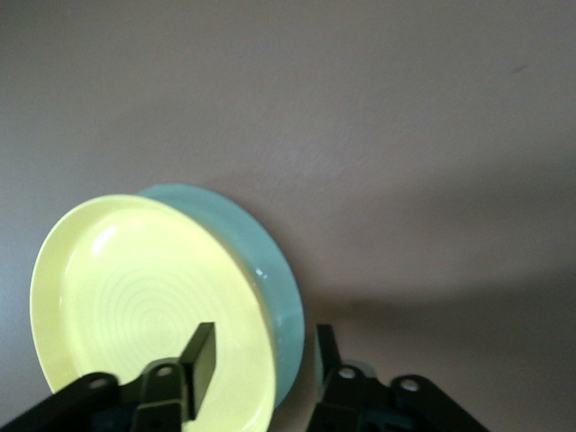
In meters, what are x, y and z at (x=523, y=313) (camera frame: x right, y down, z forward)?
(0.119, 0.049, 0.176)

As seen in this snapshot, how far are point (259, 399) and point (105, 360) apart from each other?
0.429 ft

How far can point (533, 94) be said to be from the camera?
16.5 centimetres

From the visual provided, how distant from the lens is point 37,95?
0.275m

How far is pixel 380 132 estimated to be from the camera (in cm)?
19.0

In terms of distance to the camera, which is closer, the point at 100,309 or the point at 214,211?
the point at 214,211

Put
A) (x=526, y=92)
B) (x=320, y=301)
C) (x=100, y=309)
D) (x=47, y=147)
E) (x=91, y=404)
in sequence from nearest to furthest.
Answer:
(x=91, y=404)
(x=526, y=92)
(x=320, y=301)
(x=100, y=309)
(x=47, y=147)

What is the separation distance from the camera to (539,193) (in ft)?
0.552

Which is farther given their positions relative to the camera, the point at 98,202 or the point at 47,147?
the point at 47,147

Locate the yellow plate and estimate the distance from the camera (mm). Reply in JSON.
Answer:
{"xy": [135, 297], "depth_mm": 244}

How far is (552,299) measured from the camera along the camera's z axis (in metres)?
0.171

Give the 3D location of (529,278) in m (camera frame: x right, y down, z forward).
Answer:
(0.120, 0.031, 0.174)

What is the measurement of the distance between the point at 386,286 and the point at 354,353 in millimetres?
47

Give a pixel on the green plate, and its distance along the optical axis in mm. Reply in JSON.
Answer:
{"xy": [261, 261], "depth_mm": 216}

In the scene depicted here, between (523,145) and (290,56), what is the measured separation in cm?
13.2

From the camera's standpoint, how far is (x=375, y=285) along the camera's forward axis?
20.0 cm

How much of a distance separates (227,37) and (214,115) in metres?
0.048

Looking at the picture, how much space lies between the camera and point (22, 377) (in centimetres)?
32.0

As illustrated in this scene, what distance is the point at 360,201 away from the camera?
0.198m
